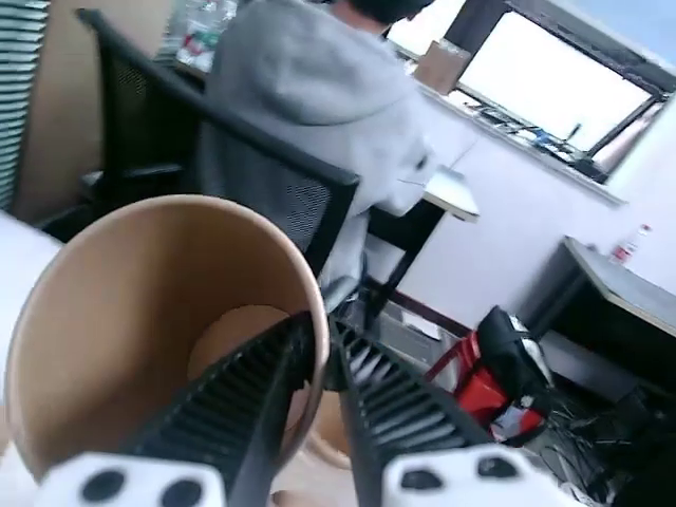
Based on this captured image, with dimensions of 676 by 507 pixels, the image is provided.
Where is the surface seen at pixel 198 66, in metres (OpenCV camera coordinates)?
(-0.492, -0.626, 1.592)

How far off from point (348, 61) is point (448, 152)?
58.62 inches

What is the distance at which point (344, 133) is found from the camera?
0.808 meters

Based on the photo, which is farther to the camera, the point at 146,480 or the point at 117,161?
the point at 117,161

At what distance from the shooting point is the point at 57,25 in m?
1.041

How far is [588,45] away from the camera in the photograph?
2.001 meters

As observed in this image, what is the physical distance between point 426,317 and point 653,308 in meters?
1.004

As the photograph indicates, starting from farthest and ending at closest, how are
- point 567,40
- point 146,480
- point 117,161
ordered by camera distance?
point 567,40 > point 117,161 > point 146,480

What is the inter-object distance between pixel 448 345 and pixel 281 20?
1.860 m

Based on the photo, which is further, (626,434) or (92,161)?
(626,434)

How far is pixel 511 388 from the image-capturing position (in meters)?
1.352

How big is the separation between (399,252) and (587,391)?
115.3 centimetres

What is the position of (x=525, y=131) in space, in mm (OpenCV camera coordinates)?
(823, -561, 2190)

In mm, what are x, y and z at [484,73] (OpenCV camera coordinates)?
(632, -825, 2184)

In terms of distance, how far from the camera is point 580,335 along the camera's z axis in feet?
7.258

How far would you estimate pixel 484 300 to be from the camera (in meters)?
2.420

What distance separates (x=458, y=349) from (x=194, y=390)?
1576mm

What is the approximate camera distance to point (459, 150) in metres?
2.178

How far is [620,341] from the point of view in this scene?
2.188 meters

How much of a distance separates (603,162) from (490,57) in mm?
706

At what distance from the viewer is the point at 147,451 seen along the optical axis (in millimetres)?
80

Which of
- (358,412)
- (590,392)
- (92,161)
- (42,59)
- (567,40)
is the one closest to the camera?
(358,412)

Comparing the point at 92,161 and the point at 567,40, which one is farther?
the point at 567,40
